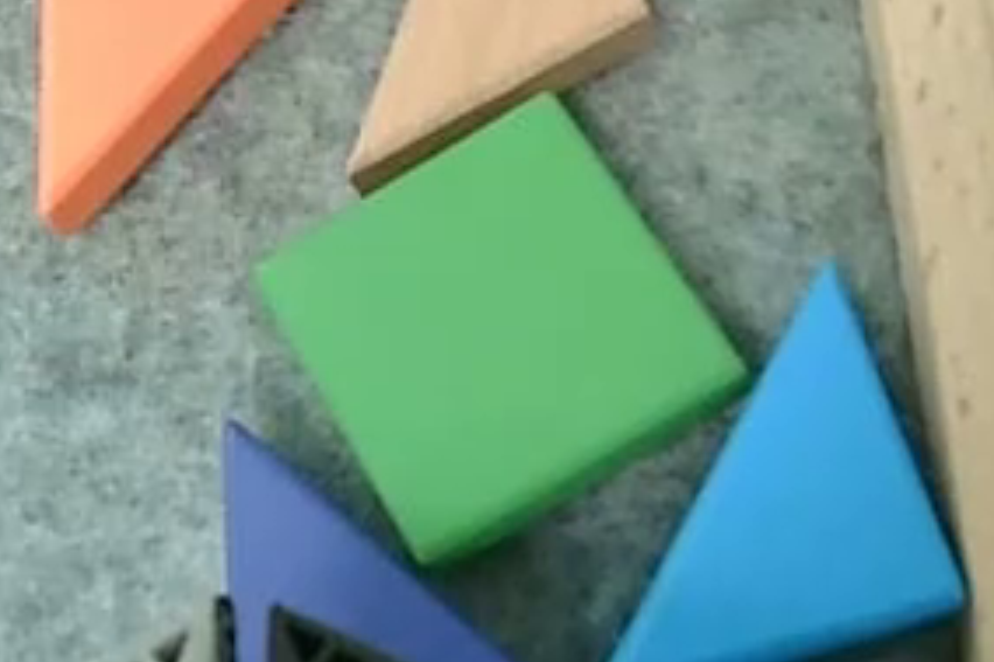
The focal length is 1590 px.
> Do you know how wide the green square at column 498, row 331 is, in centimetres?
~3.4 centimetres
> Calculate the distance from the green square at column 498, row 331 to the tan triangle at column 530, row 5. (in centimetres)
~3.5 centimetres
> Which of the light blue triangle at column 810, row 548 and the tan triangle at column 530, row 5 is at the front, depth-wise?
the light blue triangle
